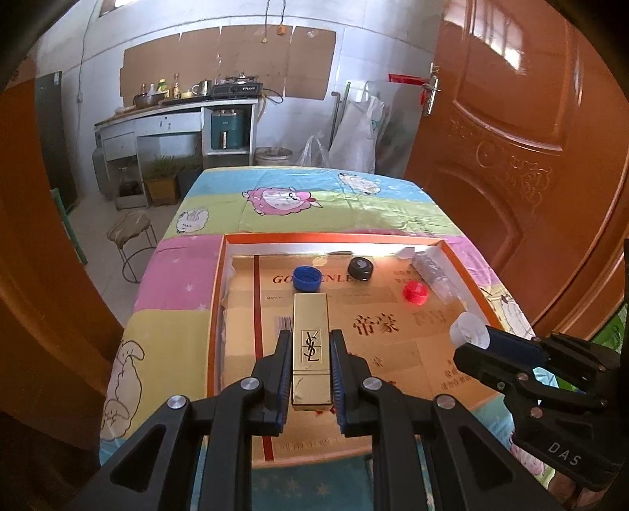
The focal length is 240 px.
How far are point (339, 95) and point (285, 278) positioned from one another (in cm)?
195.8

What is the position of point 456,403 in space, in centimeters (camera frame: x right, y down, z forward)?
(4.9, 4.4, 6.3)

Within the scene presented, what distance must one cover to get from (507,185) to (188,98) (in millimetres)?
1645

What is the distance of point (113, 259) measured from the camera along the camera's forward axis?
1.08m

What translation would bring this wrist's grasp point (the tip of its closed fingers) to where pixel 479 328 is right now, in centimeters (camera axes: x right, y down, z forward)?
(11.4, 0.2, 0.2)

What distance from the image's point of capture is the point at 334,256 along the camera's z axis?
0.987 ft

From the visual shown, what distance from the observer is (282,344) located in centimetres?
10.7

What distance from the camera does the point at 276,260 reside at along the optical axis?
0.28 meters

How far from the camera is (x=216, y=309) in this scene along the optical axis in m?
0.20

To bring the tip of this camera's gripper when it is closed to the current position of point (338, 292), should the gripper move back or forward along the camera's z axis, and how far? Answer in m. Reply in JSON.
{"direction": "forward", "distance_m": 0.125}

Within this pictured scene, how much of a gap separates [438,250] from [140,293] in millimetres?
394

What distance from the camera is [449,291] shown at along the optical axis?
256mm

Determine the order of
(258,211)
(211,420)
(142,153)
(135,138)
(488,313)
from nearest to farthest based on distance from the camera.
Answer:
1. (211,420)
2. (488,313)
3. (258,211)
4. (135,138)
5. (142,153)

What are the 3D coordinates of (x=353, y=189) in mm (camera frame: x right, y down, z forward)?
(84, -176, 470)

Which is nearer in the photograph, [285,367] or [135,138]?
[285,367]

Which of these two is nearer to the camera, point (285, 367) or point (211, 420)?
point (211, 420)

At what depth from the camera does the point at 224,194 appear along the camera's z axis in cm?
39.7

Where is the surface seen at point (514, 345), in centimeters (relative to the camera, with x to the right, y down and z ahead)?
(13.5, 4.7, 11.4)

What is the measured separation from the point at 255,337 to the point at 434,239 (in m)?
0.27

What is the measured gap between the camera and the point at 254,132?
4.514 feet

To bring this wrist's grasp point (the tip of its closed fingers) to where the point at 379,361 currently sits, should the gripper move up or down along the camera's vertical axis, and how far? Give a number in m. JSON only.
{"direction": "down", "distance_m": 0.043}

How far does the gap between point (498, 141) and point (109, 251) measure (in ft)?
6.42

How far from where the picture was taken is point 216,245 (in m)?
0.29

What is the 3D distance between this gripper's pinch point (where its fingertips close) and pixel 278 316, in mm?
92

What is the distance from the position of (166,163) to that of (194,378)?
1902 millimetres

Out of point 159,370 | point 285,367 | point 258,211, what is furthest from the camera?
point 258,211

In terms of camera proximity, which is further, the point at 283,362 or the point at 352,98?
the point at 352,98
